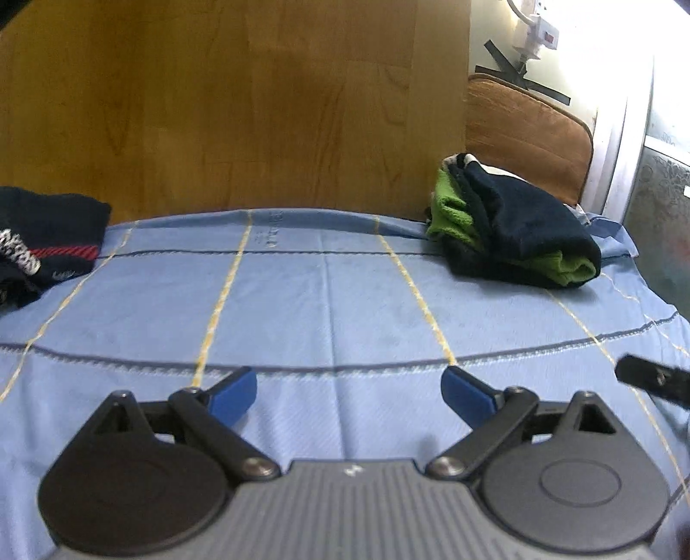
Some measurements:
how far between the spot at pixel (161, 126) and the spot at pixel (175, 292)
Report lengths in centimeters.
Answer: 24.1 cm
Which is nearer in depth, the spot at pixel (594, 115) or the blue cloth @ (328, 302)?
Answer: the blue cloth @ (328, 302)
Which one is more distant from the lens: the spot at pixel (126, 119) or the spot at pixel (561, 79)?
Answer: the spot at pixel (561, 79)
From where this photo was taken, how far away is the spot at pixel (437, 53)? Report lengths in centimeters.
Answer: 32.9 cm
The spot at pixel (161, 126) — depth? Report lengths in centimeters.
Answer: 30.4 cm
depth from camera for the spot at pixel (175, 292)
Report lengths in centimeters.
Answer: 22.6 cm
